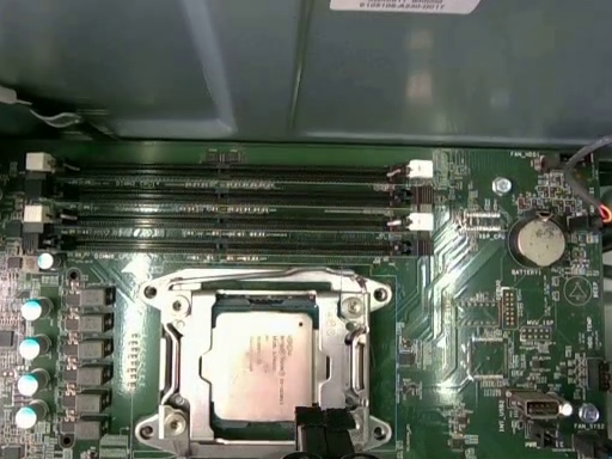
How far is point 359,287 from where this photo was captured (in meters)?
0.195

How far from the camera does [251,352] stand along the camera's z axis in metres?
0.185

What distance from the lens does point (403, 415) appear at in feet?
0.640

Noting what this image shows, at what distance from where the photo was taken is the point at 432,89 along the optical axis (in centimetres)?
14.5

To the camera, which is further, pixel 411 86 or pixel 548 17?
pixel 411 86

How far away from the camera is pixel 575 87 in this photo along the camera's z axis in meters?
0.142

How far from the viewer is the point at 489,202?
204 mm

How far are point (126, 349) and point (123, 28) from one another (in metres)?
0.127

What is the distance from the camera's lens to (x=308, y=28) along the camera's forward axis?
0.351 feet

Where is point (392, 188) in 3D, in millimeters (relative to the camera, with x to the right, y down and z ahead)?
(36, -17, 197)

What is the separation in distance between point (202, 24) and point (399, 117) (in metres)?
0.088

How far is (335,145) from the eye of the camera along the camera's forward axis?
199mm

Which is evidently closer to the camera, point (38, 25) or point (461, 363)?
point (38, 25)

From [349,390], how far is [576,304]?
10.4 cm

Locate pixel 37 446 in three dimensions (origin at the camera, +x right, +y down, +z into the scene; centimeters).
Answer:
(-10.8, 8.7, 18.4)

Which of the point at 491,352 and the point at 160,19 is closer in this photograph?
the point at 160,19

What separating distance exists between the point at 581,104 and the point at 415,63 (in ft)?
0.228
